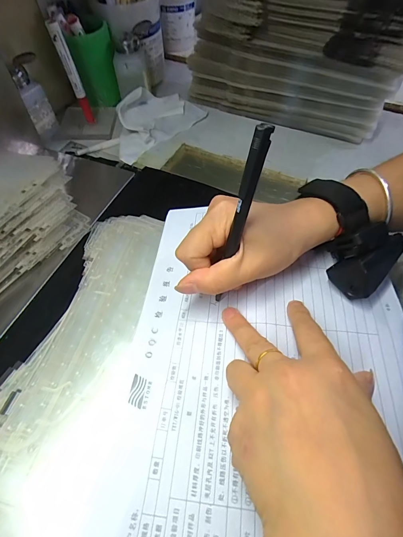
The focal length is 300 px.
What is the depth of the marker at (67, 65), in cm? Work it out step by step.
Edge pixels: (49, 19), (94, 123)
Physical size parallel to the image plane ≈ 17.6 cm
Size in the image = sqrt((94 - 49)^2 + (123 - 19)^2) = 113 px
Depth = focal length * physical size / size in the image = 300 * 17.6 / 113 = 46.7 cm
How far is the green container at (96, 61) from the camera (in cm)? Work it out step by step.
Edge pixels: (84, 17), (117, 104)
Physical size parallel to the image plane ≈ 16.3 cm
Size in the image = sqrt((117 - 84)^2 + (104 - 17)^2) = 93 px
Depth = focal length * physical size / size in the image = 300 * 16.3 / 93 = 52.6 cm
